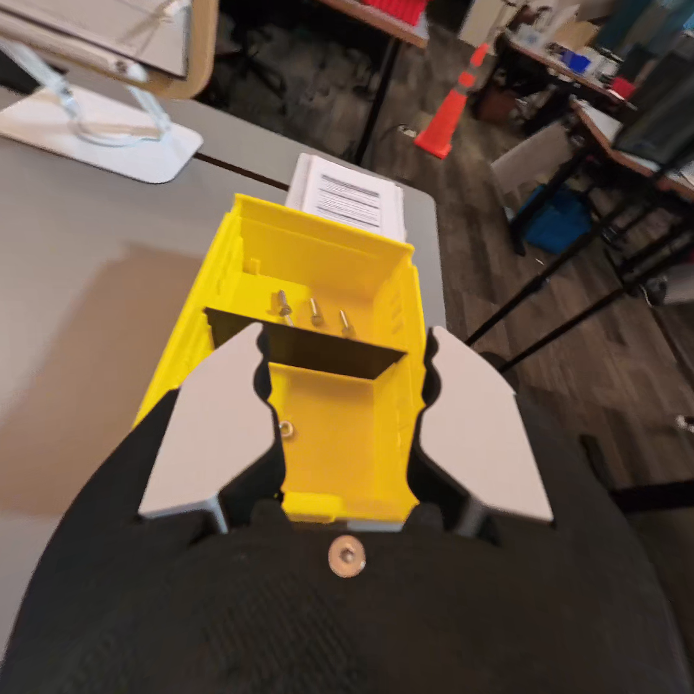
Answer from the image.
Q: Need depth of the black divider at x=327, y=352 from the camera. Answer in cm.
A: Looks like 32.0 cm.
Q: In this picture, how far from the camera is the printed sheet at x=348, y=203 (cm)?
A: Roughly 56.5 cm.
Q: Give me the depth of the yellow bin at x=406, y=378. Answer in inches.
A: 12.0 in from the camera.
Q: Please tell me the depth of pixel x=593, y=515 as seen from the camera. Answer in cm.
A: About 6.1 cm from the camera.
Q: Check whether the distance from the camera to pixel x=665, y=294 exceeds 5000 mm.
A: no
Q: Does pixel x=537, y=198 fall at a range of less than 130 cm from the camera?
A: no
